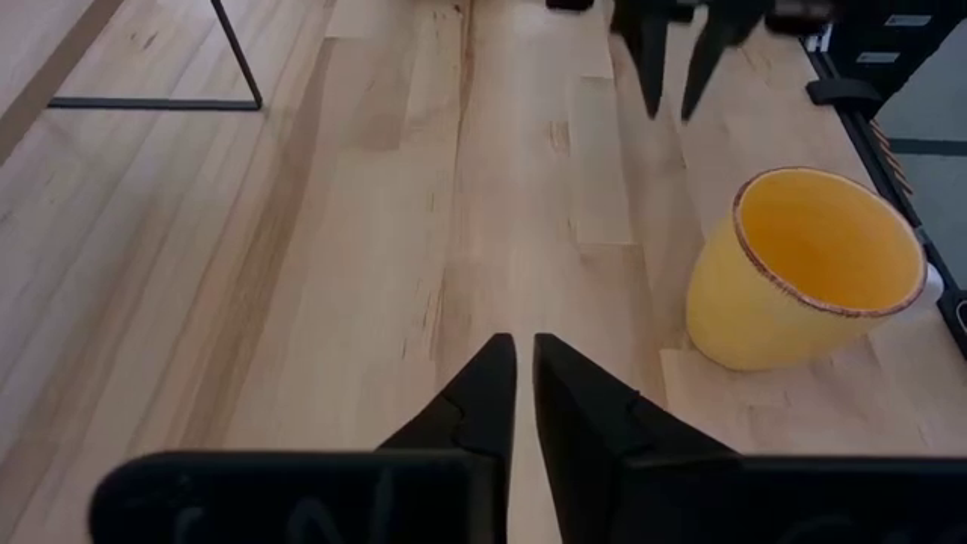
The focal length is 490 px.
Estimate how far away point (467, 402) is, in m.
0.07
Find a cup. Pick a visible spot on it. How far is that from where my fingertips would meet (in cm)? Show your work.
Where the fingertips would meet: pixel (532, 363), depth ≈ 11.0 cm
Cup: pixel (813, 269), depth ≈ 27.7 cm
Ahead = object depth − fingertip depth = 27.7 − 11.0 = 16.7 cm
Right of the fingertips ≈ 17.6 cm
Down from the fingertips ≈ -2.4 cm
Straight-line distance = √(ahead² + right² + down²) = √(16.7² + 17.6² + (-2.4)²) = 24.4 cm
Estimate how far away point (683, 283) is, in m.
0.34
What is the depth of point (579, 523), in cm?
7.6
